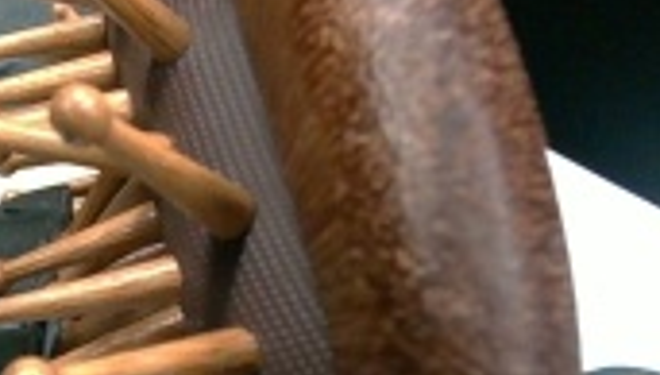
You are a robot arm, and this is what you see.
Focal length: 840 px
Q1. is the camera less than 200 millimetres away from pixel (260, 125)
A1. yes

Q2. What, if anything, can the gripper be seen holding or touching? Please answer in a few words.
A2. No gripper contact is visible.

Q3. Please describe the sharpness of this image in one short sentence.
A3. The image is blurry and lacks fine detail.

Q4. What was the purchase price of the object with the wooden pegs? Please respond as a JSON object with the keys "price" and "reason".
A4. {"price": null, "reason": "The price cannot be determined from the photo."}

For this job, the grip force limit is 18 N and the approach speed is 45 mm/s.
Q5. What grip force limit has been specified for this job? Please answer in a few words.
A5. 18 N

